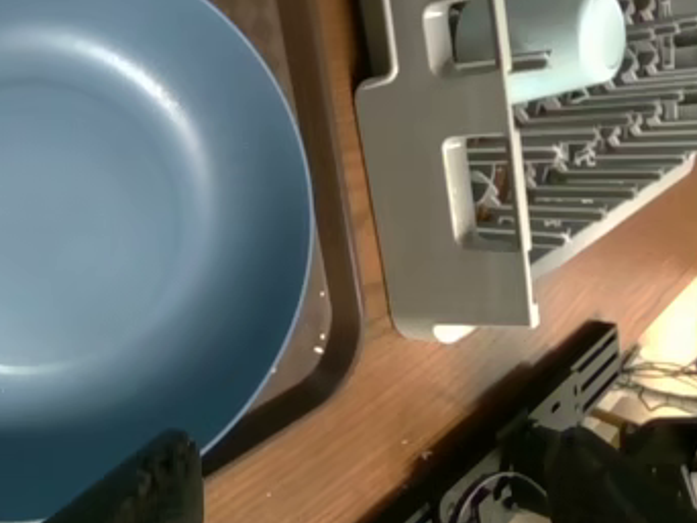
Question: my fingertips and the blue plate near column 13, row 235, less than 100 mm apart? Answer yes or no.
Answer: no

